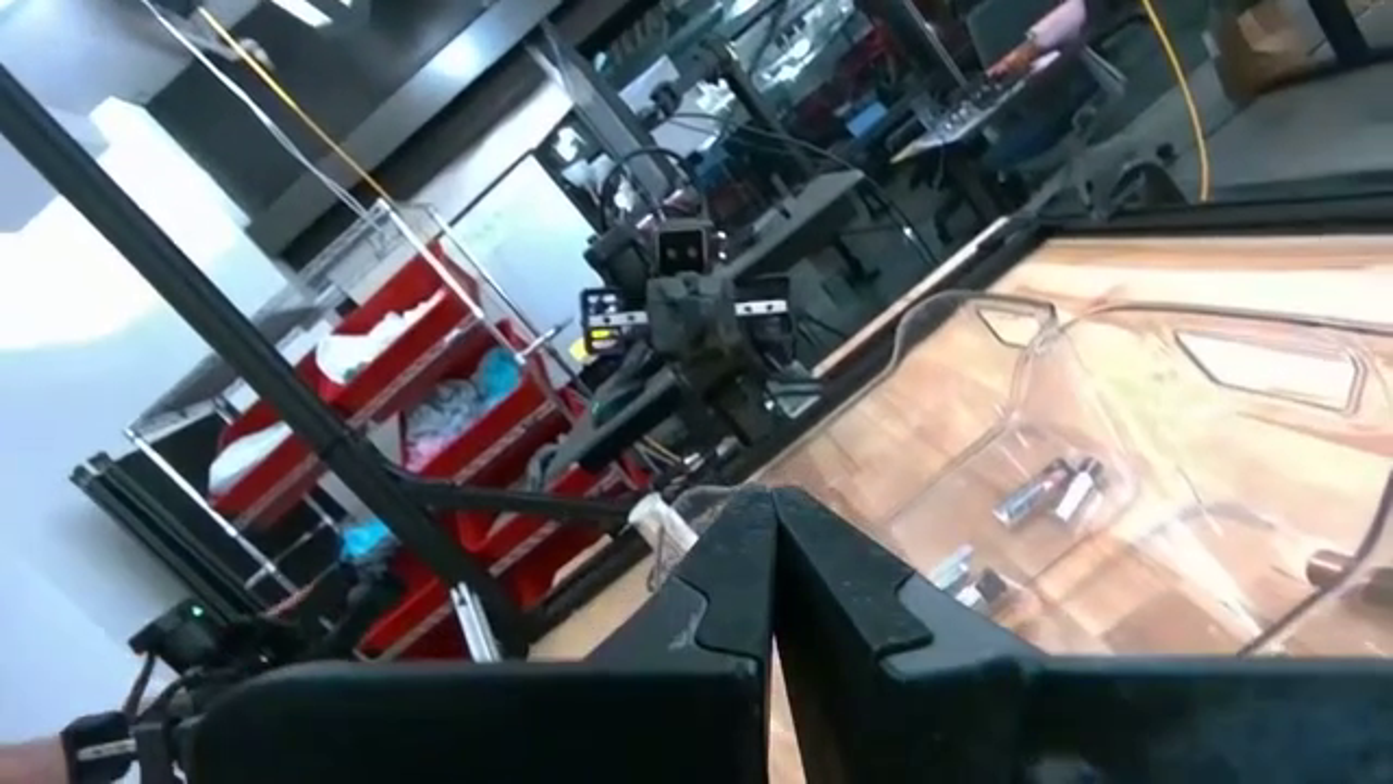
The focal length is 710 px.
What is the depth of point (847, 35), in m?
3.210
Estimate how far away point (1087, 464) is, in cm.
40.9
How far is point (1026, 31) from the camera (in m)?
2.335
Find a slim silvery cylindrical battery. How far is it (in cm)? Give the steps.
Position in the image: (1032, 493)
Endpoints: (999, 521), (1067, 467)
Size in the image = √((1067 - 999)² + (521 - 467)²) = 87 px
Actual size ≈ 5.2 cm
Distance = focal length × actual size / size in the image = 710 × 5.2 / 87 = 42.4 cm
